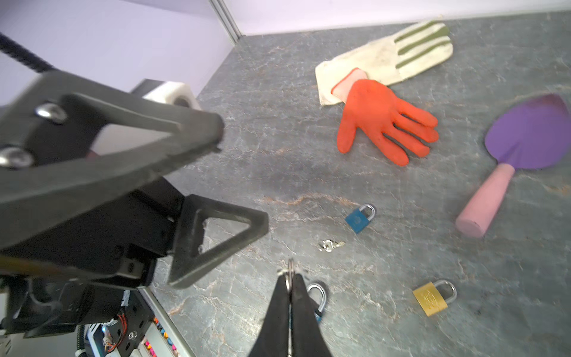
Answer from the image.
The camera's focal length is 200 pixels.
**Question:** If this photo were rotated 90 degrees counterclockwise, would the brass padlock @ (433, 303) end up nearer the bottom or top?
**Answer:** top

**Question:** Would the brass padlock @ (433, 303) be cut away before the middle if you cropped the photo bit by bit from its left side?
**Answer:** no

